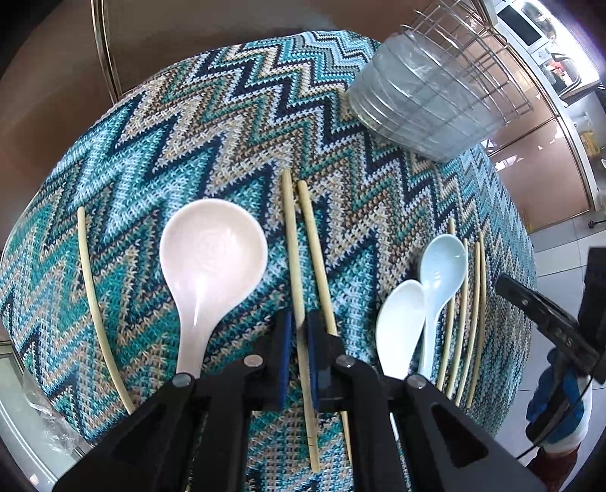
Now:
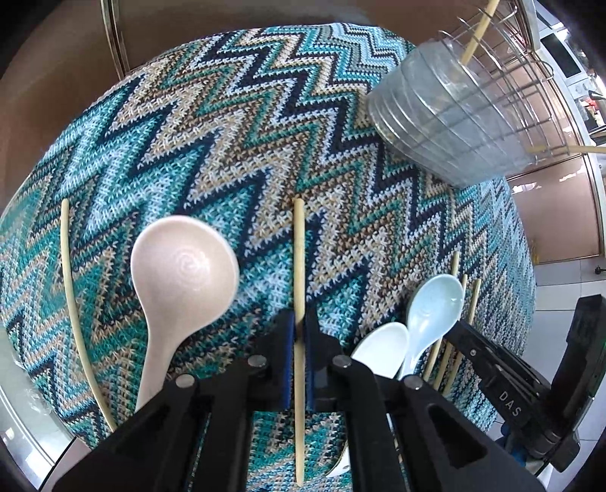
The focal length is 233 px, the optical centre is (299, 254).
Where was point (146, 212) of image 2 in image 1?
[167, 209]
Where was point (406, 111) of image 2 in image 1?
[383, 98]
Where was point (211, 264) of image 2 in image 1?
[240, 242]
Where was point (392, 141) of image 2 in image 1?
[376, 128]
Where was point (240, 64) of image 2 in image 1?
[230, 77]
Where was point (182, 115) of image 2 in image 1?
[187, 124]
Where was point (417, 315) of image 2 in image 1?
[427, 278]
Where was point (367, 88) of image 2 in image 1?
[345, 86]
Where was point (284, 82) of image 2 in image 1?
[272, 89]
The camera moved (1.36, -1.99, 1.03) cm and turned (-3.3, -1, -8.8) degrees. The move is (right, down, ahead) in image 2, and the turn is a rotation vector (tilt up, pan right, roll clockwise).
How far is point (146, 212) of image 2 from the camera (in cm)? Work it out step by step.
Match in image 1: (167, 209)
Lens distortion: too large to triangulate
Estimated depth ≈ 9.9 cm
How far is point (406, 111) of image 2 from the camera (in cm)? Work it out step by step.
Match in image 1: (383, 98)
Lens distortion: too large to triangulate
Estimated depth ≈ 12.4 cm
